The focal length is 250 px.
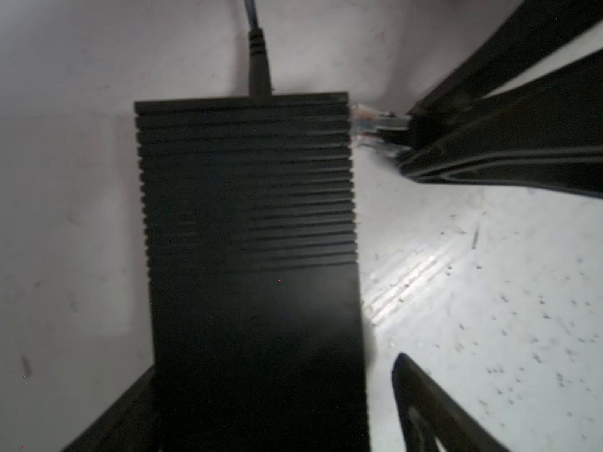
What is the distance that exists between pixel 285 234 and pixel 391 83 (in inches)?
3.04

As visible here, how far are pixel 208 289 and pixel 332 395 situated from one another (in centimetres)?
5.0

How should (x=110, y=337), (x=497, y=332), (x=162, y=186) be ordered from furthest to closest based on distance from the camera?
(x=497, y=332), (x=110, y=337), (x=162, y=186)

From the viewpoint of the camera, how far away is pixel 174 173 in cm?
7.5

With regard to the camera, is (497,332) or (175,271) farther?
(497,332)

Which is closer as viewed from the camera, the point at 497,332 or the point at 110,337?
the point at 110,337

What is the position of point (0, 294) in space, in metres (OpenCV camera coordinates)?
(-0.117, 0.025, 0.090)

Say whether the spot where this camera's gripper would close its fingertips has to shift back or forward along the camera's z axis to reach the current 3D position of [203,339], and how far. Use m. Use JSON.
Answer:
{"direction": "back", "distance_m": 0.018}

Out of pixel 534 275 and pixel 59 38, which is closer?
pixel 59 38

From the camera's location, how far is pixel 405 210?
0.363ft

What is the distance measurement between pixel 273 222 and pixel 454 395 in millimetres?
108

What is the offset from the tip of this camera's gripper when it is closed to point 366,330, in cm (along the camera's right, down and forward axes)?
(3.5, -0.8, 1.5)

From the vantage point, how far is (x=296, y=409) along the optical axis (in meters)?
0.081

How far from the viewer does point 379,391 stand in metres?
0.112

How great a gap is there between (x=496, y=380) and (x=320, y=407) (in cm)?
8.7

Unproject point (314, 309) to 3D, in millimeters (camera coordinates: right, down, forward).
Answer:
(4, 24, 81)

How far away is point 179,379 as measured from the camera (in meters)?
0.076

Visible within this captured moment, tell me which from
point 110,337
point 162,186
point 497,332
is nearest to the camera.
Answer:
point 162,186

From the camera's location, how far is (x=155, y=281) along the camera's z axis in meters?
0.075

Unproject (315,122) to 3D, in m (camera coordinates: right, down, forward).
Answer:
(0.004, -0.031, 0.080)

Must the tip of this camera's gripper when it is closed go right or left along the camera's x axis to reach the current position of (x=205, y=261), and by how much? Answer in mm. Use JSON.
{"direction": "left", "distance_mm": 22}

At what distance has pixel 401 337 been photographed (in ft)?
0.368

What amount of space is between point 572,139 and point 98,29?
0.149 meters

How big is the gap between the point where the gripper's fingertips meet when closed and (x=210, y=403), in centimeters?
2.7

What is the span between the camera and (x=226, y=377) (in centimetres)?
7.8

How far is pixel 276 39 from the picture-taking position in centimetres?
10.1

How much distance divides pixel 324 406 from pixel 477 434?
0.039 metres
